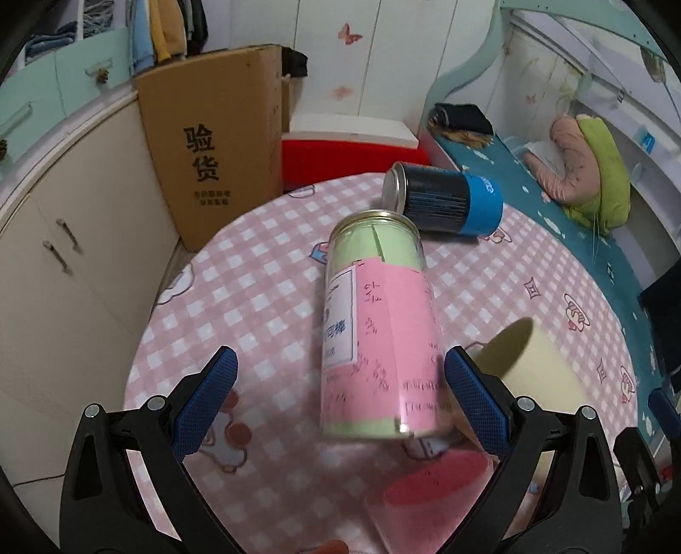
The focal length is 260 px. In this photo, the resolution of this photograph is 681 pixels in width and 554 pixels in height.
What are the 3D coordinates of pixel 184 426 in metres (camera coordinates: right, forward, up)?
(-0.049, 0.060, -0.047)

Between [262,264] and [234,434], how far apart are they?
0.445ft

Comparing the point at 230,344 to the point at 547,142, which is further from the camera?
the point at 547,142

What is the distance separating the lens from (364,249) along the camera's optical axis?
0.15 meters

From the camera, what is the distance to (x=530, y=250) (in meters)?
0.27

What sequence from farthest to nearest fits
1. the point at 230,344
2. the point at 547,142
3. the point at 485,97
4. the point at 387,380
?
the point at 485,97 > the point at 547,142 > the point at 230,344 > the point at 387,380

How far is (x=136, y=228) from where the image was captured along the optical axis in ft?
2.23

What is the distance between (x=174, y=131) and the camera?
61.9 centimetres

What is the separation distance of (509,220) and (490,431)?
0.32 m

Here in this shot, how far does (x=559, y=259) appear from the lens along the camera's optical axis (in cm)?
26.4

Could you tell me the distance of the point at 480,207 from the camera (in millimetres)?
212

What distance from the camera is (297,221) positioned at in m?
0.25

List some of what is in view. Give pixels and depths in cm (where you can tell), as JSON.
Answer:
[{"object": "cardboard box", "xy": [213, 141], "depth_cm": 68.0}, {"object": "pink-and-green can", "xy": [374, 337], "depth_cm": 11.6}, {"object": "cream cup", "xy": [540, 367], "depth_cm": 9.5}, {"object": "small pink cup", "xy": [429, 494]}, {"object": "red-and-white box", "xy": [353, 145], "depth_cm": 110.5}, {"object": "round pink-checked table", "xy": [264, 273], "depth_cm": 20.6}]

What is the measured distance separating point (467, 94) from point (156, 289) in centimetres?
187.2

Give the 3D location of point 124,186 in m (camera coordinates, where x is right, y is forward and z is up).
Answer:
(-0.678, 0.574, 0.275)

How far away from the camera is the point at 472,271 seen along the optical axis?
23.2 cm

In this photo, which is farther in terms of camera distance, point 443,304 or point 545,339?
point 443,304

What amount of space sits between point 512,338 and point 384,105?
1.50m
